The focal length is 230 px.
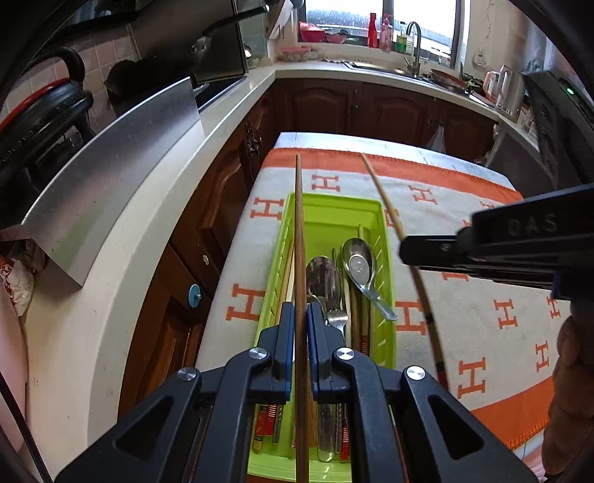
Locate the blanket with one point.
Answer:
[482, 319]

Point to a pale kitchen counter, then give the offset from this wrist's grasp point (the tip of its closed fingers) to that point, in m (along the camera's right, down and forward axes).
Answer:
[148, 207], offset (-0.152, -0.081, 0.066)

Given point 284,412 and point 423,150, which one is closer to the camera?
point 284,412

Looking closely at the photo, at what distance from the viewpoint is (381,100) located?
745 millimetres

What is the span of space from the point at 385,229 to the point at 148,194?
26.9 centimetres

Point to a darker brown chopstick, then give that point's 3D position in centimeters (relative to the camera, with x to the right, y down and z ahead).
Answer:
(299, 237), at (0.2, -0.9, 14.7)

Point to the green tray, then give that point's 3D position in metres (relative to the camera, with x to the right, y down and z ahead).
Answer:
(384, 237), at (0.096, -0.016, 0.236)

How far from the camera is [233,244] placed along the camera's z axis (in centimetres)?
29.1

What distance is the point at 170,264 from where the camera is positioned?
25.7cm

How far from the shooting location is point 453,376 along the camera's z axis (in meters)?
0.177

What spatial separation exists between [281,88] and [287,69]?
9.0 centimetres

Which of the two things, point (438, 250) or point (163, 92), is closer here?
point (438, 250)

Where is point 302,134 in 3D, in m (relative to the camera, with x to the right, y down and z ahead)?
(0.015, -0.278, 0.488)

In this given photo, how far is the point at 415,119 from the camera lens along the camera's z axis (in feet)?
2.567

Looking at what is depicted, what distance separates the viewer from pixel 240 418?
0.164 feet

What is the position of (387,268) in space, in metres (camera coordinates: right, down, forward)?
(0.090, 0.016, 0.214)

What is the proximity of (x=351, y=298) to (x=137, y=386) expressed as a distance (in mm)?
256

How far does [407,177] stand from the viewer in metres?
0.376

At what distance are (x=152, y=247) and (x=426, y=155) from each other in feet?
1.863

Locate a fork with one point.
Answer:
(337, 316)

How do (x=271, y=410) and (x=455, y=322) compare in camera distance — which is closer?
(x=271, y=410)

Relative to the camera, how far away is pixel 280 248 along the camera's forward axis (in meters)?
0.236
